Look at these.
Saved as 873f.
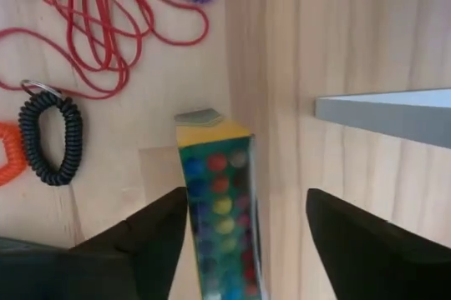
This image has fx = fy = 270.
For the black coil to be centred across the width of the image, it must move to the right.
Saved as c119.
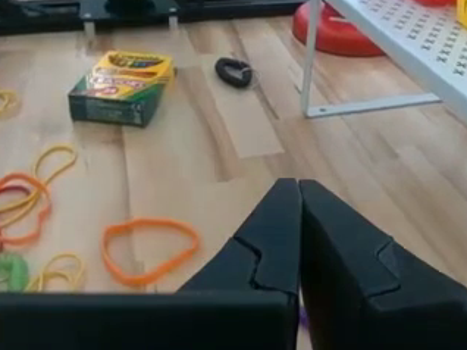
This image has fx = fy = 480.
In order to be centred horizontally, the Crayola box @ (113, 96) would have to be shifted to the right.
